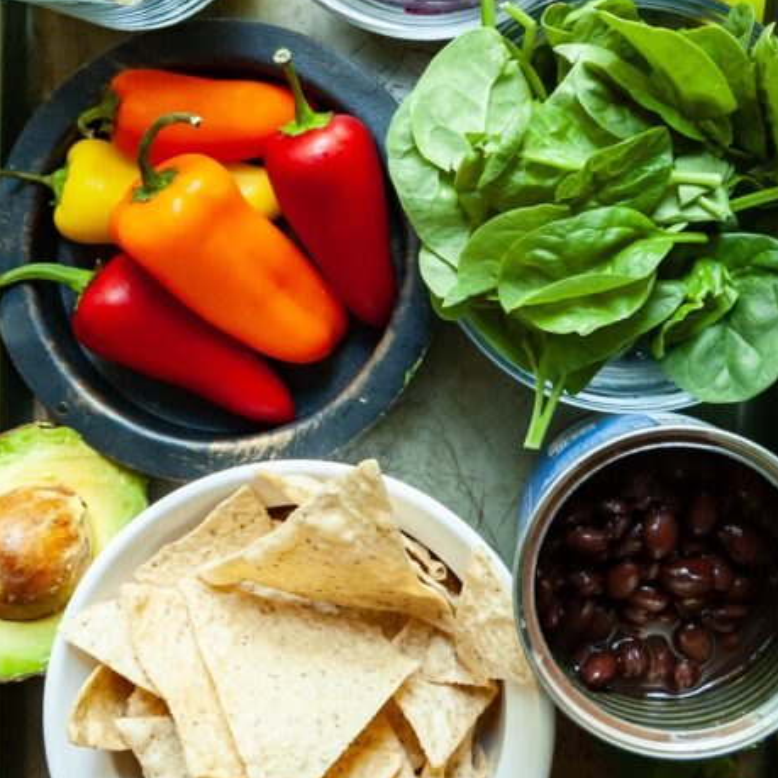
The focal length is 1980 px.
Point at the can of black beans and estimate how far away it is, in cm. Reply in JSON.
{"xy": [677, 583], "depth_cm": 45.7}
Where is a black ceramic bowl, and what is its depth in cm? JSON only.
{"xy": [161, 405], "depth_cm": 50.8}
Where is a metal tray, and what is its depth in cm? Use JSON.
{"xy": [453, 433], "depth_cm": 50.2}
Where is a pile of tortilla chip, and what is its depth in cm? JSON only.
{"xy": [307, 726], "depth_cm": 45.9}
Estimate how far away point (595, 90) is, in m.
0.44
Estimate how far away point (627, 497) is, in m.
0.46
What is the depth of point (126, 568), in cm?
47.9
